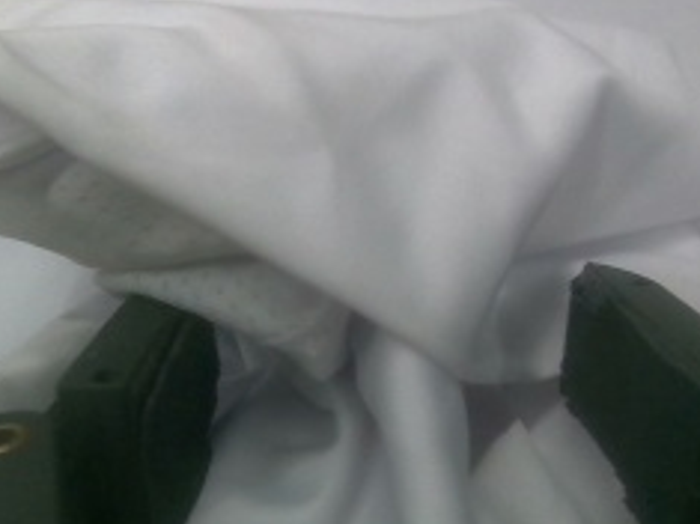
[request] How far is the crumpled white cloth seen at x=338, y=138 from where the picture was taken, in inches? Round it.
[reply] I'd say 3 in.
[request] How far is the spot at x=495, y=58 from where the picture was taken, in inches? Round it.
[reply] I'd say 3 in.
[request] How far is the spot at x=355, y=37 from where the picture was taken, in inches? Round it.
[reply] I'd say 3 in.
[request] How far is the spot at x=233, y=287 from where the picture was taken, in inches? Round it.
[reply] I'd say 3 in.
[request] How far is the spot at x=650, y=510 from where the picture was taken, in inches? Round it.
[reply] I'd say 3 in.
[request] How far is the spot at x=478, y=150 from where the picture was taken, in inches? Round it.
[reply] I'd say 3 in.
